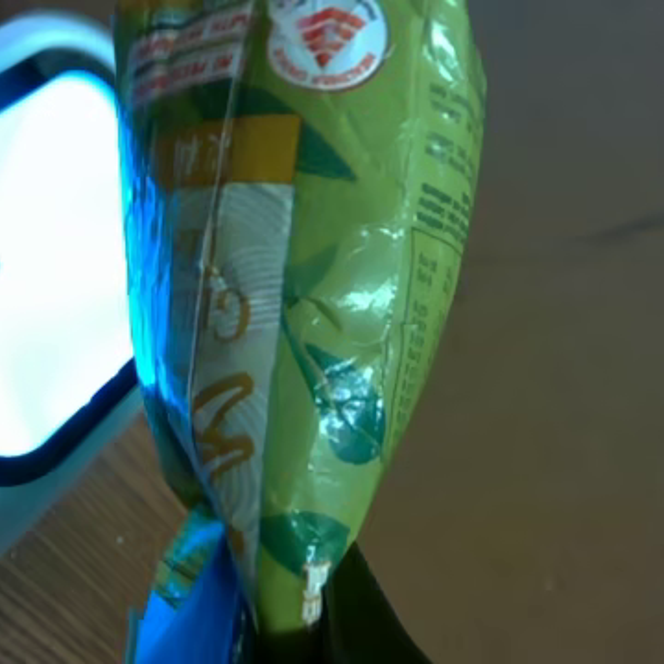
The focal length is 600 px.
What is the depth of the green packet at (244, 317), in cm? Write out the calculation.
Physical span ≈ 3.9 cm
Edges: (133, 317), (445, 317)
Apparent span = 445 - 133 = 312 px
Depth = focal length · physical span / apparent span = 600 · 3.9 / 312 = 7.5 cm
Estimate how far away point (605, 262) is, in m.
0.193
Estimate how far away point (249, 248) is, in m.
0.067
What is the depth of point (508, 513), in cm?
27.9
